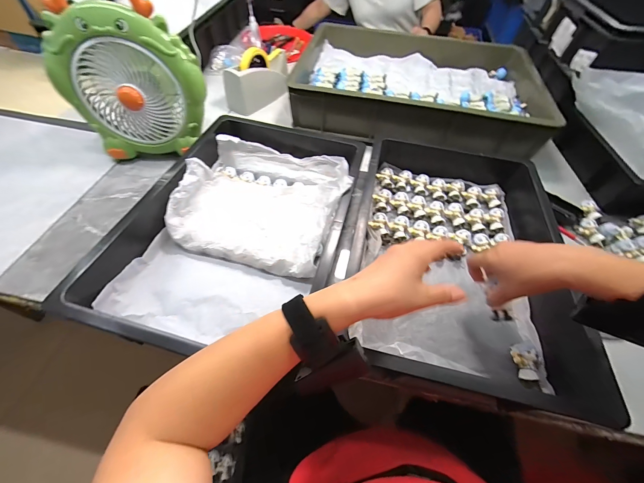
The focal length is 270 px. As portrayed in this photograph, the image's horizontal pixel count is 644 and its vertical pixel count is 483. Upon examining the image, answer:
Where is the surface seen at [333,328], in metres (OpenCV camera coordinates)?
(0.009, 0.072, 0.226)

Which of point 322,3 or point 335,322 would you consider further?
point 322,3

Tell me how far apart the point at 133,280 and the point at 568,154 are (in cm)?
88.3

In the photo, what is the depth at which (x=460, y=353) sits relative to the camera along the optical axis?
38.8cm

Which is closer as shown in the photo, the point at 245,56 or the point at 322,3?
the point at 245,56

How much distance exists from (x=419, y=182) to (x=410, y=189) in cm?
2.2

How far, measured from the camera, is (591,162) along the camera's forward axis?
1.816 ft

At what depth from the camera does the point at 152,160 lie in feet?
1.929

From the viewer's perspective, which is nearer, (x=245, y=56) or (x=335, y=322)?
(x=335, y=322)

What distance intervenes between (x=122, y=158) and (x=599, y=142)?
94.6 cm

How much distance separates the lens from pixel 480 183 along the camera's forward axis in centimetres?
57.2

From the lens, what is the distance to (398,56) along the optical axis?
78.7 centimetres

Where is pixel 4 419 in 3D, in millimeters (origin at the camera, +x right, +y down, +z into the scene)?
(-1253, 702, 1083)

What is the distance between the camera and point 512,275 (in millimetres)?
324

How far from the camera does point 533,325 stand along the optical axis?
0.402 m

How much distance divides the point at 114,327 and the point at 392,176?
20.21 inches

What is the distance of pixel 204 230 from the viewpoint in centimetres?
44.0

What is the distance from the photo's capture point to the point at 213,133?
0.521 meters

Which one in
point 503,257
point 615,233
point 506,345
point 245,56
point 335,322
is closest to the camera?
point 335,322

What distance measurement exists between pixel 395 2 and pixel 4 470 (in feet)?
7.393

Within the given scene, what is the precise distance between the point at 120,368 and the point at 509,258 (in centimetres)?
174.0

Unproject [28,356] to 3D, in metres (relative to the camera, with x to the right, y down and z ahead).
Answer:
(-1.284, 0.500, 1.198)

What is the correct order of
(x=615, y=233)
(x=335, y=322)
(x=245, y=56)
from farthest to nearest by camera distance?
1. (x=245, y=56)
2. (x=615, y=233)
3. (x=335, y=322)
